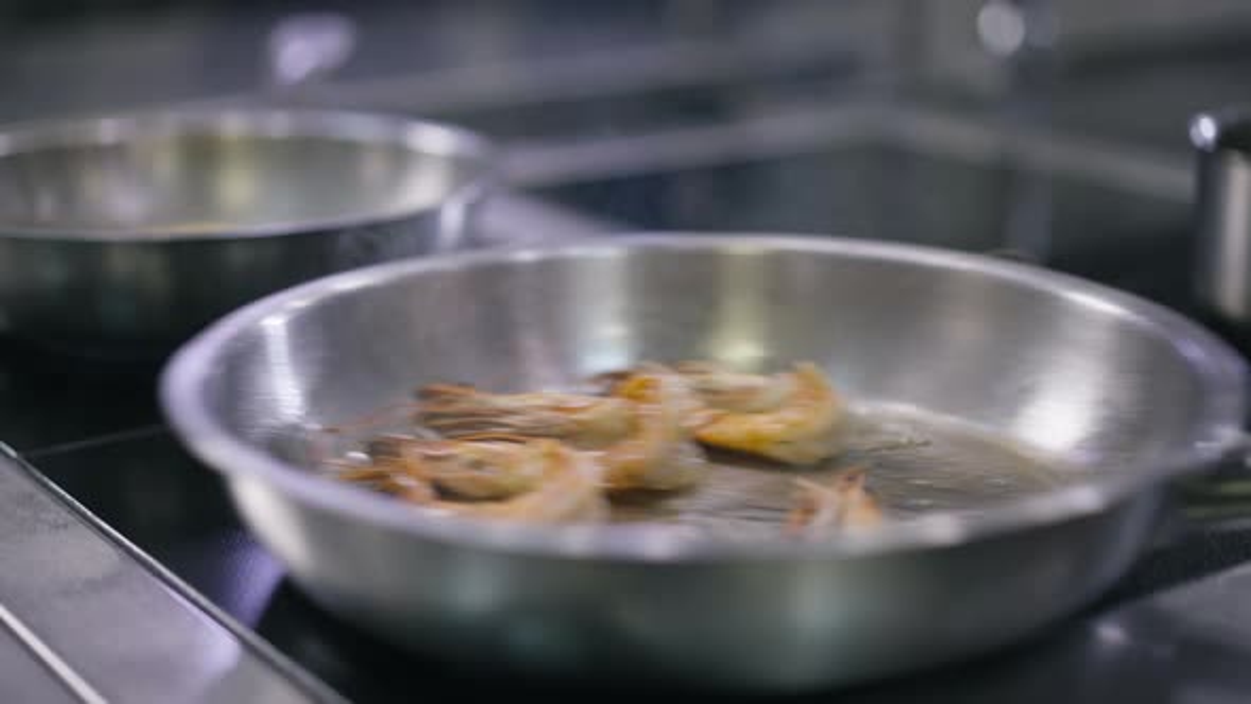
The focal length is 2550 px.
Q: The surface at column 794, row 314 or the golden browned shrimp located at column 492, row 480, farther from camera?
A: surface at column 794, row 314
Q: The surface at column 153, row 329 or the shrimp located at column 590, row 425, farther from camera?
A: surface at column 153, row 329
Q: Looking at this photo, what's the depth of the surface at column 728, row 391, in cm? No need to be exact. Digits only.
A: 72
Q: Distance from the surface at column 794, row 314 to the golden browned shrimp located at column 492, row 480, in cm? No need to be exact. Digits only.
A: 16
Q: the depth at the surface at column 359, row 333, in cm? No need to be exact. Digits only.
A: 73
